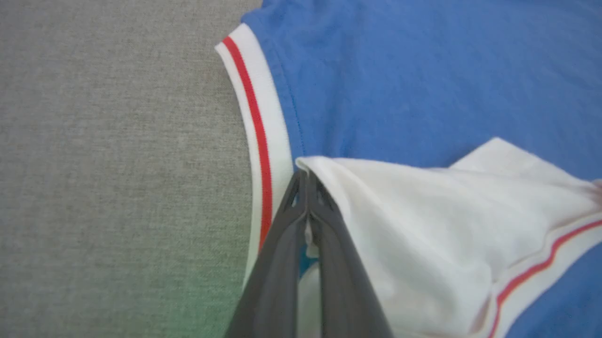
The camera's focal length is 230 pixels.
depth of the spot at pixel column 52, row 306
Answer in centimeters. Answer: 8.6 centimeters
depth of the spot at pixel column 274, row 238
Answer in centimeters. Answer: 7.0 centimeters
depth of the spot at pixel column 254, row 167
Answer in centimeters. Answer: 10.5 centimeters
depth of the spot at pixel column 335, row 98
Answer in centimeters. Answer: 11.6 centimeters
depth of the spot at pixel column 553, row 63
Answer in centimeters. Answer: 13.3 centimeters
